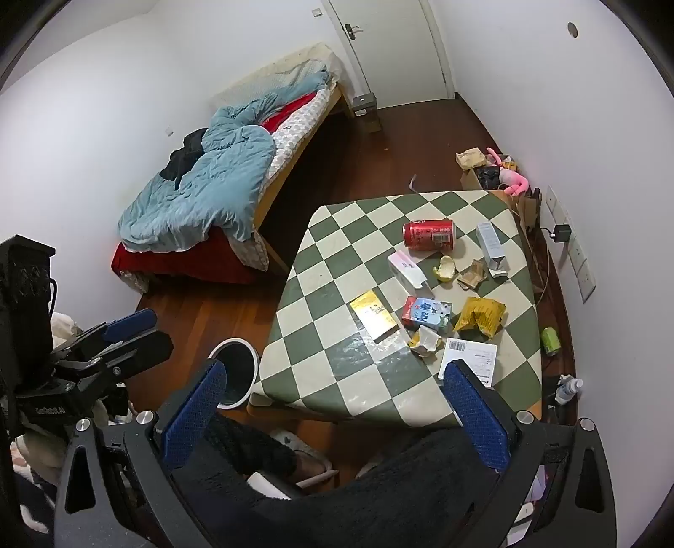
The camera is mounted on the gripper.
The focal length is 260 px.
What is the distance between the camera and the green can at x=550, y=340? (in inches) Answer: Close to 24.9 in.
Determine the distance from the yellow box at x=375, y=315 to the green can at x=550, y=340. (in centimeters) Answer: It's about 66.1 cm.
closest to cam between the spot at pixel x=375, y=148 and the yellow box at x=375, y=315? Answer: The yellow box at x=375, y=315 is closest.
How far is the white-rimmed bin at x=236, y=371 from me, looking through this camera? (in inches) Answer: I'd estimate 36.4 in.
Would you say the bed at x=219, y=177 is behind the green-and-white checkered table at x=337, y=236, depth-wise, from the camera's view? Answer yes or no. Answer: Yes.
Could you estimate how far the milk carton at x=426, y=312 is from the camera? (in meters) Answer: 0.447 m.
